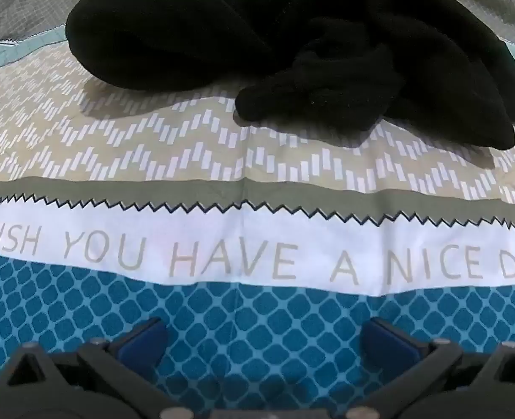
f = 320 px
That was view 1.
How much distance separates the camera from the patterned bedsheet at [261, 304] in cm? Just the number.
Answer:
14
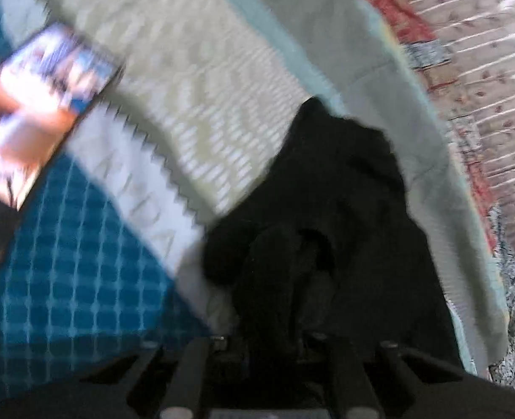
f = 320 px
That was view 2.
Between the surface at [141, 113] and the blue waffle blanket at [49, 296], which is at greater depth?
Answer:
surface at [141, 113]
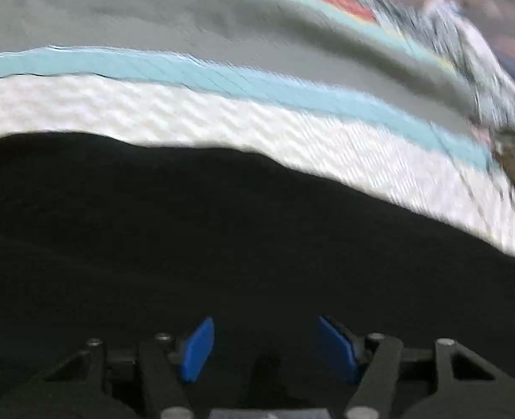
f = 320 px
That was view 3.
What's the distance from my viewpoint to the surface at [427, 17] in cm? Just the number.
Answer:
90
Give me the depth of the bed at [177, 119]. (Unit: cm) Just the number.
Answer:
33
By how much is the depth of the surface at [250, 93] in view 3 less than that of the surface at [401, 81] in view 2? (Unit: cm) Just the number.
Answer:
13
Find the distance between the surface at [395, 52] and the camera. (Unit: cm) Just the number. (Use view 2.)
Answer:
55
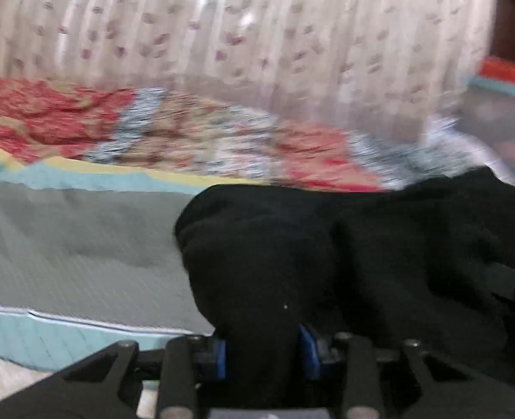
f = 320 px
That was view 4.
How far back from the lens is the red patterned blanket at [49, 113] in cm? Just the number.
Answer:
69
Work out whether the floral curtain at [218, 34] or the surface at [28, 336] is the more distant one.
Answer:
floral curtain at [218, 34]
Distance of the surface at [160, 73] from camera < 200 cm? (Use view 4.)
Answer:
Yes.
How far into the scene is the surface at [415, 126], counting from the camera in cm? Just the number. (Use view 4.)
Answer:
124
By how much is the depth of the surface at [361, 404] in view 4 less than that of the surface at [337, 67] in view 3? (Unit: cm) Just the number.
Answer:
47
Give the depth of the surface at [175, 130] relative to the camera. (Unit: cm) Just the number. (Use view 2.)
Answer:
20
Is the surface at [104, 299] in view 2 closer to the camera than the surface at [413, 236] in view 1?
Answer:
Yes.
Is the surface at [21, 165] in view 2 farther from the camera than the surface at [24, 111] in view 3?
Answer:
No.
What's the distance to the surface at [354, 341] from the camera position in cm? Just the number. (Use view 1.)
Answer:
12
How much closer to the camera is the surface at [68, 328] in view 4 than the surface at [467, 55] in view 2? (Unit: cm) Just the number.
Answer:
58
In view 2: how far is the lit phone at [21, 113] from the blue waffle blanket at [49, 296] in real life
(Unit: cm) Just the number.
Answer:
9
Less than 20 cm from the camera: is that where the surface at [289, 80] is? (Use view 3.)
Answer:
No.
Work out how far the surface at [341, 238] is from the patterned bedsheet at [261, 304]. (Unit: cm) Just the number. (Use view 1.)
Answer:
5
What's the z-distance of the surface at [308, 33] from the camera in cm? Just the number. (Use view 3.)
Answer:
51
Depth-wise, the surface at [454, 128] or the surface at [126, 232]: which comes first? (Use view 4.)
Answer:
surface at [126, 232]
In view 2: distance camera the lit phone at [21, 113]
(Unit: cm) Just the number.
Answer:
12
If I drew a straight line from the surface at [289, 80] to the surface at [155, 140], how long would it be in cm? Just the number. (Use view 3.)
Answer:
26
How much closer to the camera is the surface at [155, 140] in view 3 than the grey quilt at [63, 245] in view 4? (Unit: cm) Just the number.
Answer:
14
